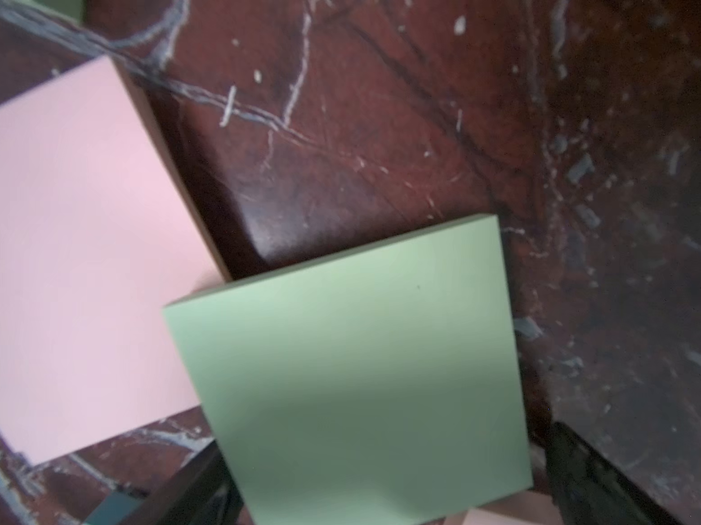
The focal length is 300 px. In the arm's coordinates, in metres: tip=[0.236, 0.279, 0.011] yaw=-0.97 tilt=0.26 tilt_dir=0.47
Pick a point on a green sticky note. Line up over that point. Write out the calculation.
Green sticky note: at (350, 356)
Going straight down, the gripper lands at: (397, 437)
Gap right in the image: about -0.012 m
Gap up in the image: about 0.034 m
Image right, in the arm's axes = (cos(yaw), sin(yaw)) = (cos(-0.97), sin(-0.97)) = (0.565, -0.825)
Image up, in the arm's axes = (-sin(yaw), cos(yaw)) = (0.825, 0.565)
Move = gap right * image right + gap up * image up = -0.012 * (0.565, -0.825) + 0.034 * (0.825, 0.565) = (0.021, 0.029) m
Target = tip + move = (0.236, 0.279) + (0.021, 0.029) = (0.257, 0.308) m
Length of the move = sqrt(0.021^2 + 0.029^2) = 0.036 m
Lined up already (within 0.02 m)? 0.036 >= 0.02, so no
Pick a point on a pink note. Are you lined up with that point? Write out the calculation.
Pink note: at (90, 248)
Going straight down, the gripper lands at: (397, 437)
Gap right in the image: about -0.076 m
Gap up in the image: about 0.058 m
Image right, in the arm's axes = (cos(yaw), sin(yaw)) = (cos(-0.97), sin(-0.97)) = (0.565, -0.825)
Image up, in the arm's axes = (-sin(yaw), cos(yaw)) = (0.825, 0.565)
Move = gap right * image right + gap up * image up = -0.076 * (0.565, -0.825) + 0.058 * (0.825, 0.565) = (0.005, 0.095) m
Target = tip + move = (0.236, 0.279) + (0.005, 0.095) = (0.241, 0.374) m
Length of the move = sqrt(0.005^2 + 0.095^2) = 0.095 m
Lined up (within 0.02 m)? 0.095 >= 0.02, so no
